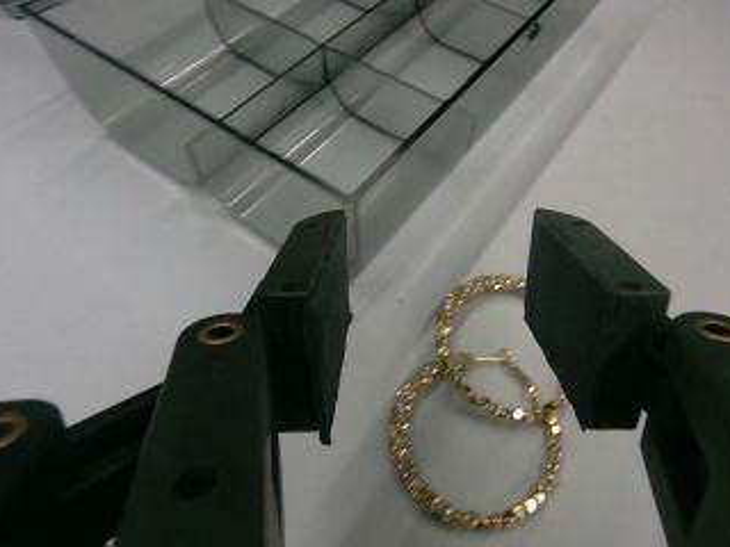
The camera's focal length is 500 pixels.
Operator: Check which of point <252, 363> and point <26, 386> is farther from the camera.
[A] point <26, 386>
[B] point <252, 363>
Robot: [A] point <26, 386>
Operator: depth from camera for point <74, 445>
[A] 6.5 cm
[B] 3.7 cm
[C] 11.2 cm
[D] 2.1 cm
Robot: [A] 6.5 cm
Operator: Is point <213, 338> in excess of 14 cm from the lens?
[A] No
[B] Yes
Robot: [A] No
